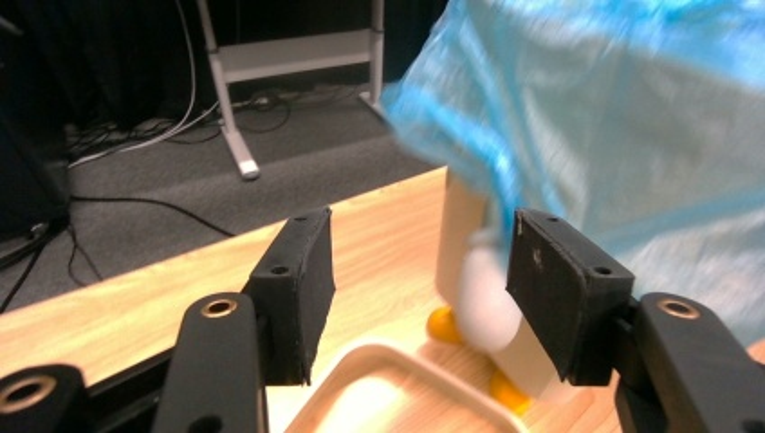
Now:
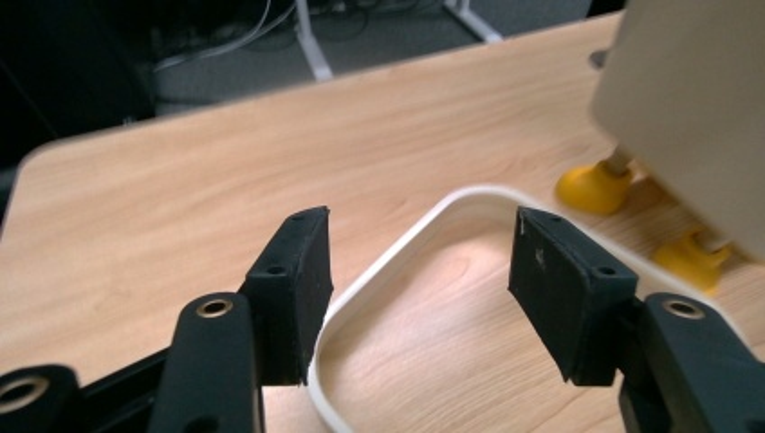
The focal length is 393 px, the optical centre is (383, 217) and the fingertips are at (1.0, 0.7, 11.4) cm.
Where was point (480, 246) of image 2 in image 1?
[373, 380]
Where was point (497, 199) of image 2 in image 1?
[380, 348]
